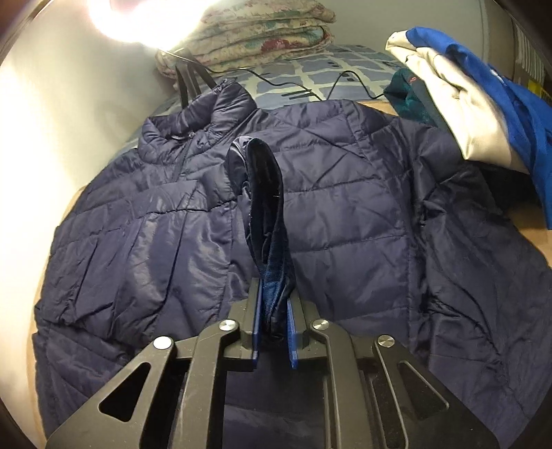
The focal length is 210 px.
(1) Estimate the camera's range to the sleeve cuff @ x=265, y=193. [centimeters]
Solution: Roughly 10.8 centimetres.
(2) Next: the spot at x=437, y=258 or the spot at x=321, y=201, which is closer to the camera?
Solution: It looks like the spot at x=437, y=258 is nearer.
(3) distance camera the spot at x=110, y=347
[centimeters]
Solution: It's about 12.3 centimetres away.
(4) Can you tell me which is farther away, the spot at x=188, y=150 or the spot at x=250, y=65?
Solution: It would be the spot at x=250, y=65.
(5) The spot at x=202, y=197 is how far from the camera? [centimeters]
Solution: The spot at x=202, y=197 sits about 19.6 centimetres away.
(6) i need the depth for the spot at x=148, y=248
[centimeters]
Solution: About 16.9 centimetres.
